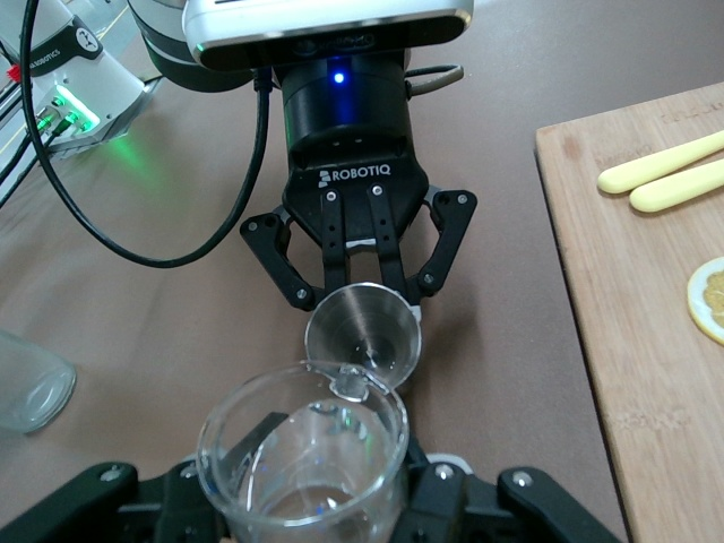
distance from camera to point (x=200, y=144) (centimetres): 61.3
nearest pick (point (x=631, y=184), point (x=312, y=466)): point (x=312, y=466)
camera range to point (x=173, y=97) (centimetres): 76.2
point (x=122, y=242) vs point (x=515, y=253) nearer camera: point (x=515, y=253)
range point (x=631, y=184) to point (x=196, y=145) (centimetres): 54.4
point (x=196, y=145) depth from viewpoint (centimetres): 61.6
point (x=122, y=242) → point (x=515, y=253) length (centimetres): 46.3
